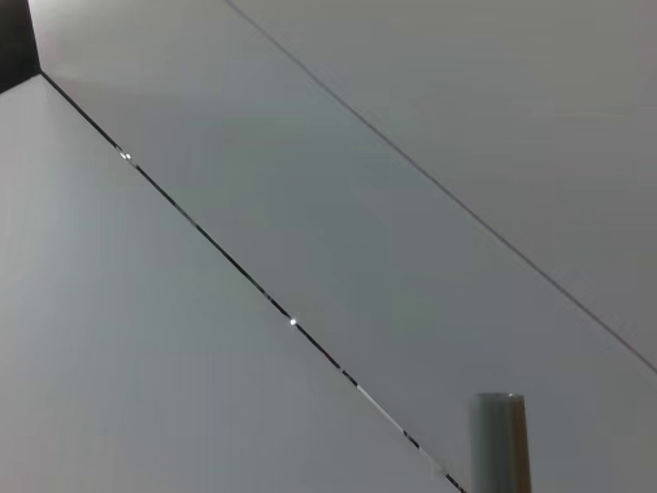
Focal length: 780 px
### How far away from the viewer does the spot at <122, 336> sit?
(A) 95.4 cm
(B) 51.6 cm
A

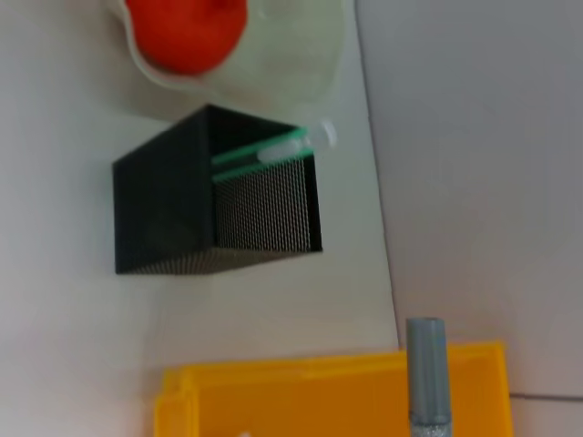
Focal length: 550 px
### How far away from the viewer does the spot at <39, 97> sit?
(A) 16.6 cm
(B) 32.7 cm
B

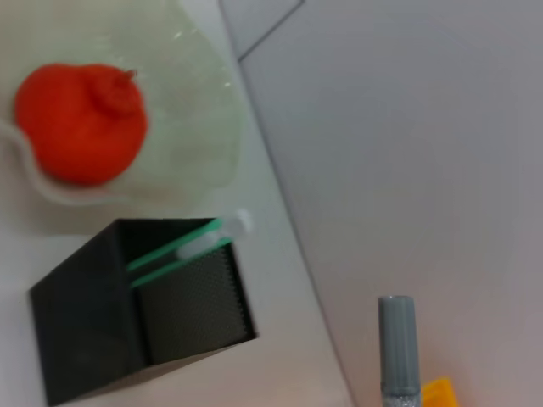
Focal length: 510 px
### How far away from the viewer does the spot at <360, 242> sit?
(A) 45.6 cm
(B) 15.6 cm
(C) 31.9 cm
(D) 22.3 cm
A

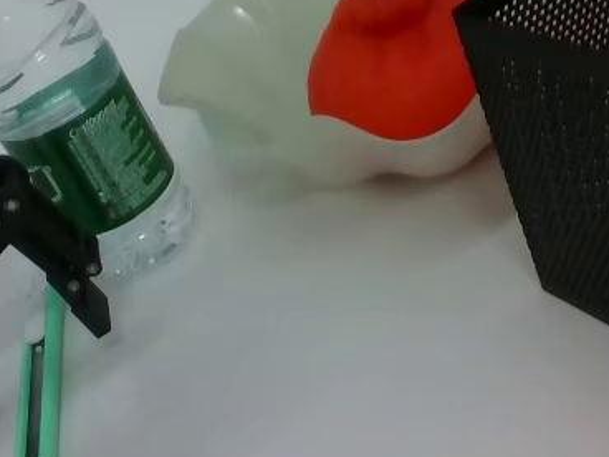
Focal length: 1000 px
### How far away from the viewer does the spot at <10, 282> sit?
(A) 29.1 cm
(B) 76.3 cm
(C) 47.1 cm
C

